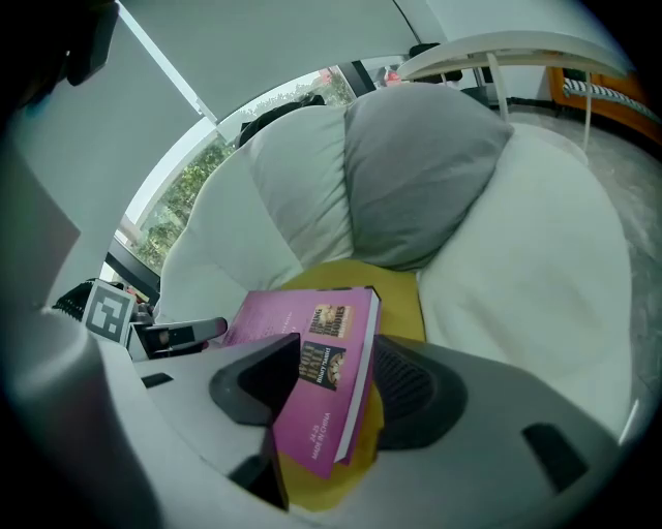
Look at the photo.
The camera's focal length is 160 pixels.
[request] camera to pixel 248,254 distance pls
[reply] Roughly 308 mm.
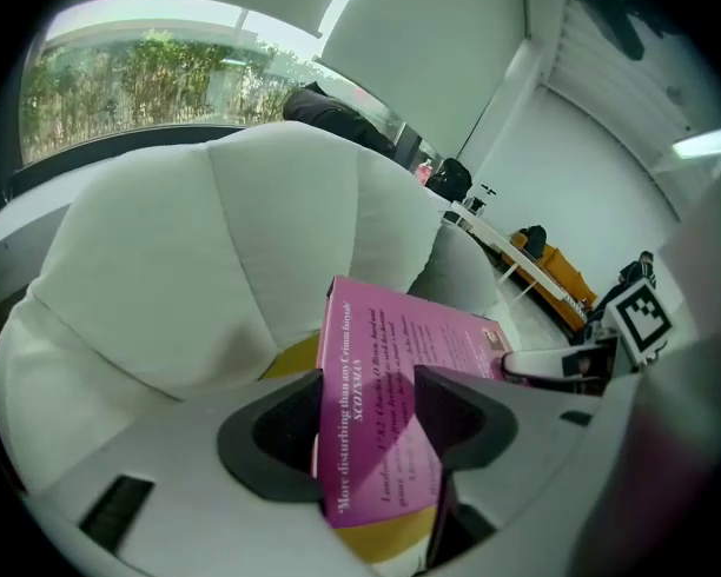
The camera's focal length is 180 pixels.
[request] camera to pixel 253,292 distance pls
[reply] Roughly 213 mm.
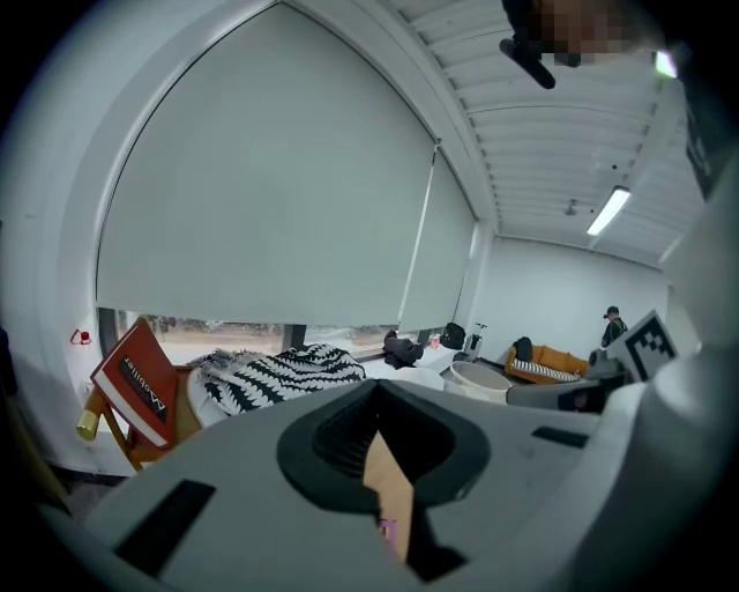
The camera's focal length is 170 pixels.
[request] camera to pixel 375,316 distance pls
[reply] Roughly 1231 mm.
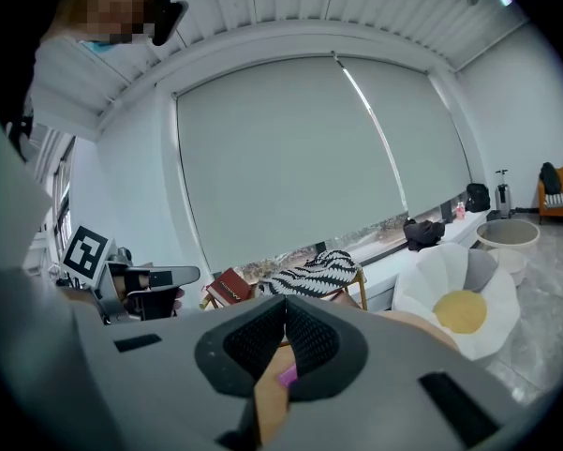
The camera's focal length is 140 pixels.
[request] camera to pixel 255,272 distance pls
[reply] Roughly 1259 mm.
